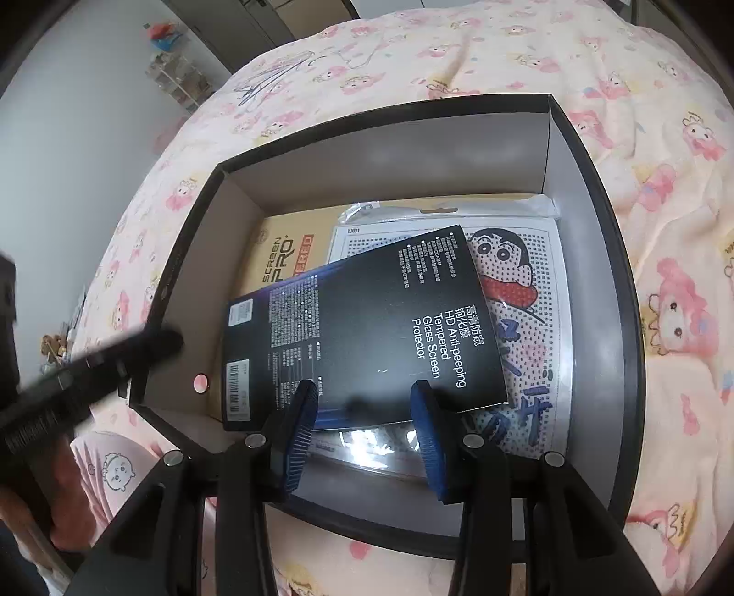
Query: What distance is the spot at column 275, row 257 from the camera at? Round it. Spell it out.
Result: Twenty-five centimetres.
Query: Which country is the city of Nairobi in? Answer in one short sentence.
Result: Nairobi is in Kenya.
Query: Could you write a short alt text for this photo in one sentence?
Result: A robotic gripper reaches towards flat packages in an open box on pink cartoon-print bedding.
Query: camera to point column 231, row 342 distance pls
Round it. Spell it out.
Result: Nineteen centimetres.
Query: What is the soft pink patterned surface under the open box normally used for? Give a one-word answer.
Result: Sleeping
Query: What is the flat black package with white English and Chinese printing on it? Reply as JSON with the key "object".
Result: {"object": "tempered glass screen protector package"}
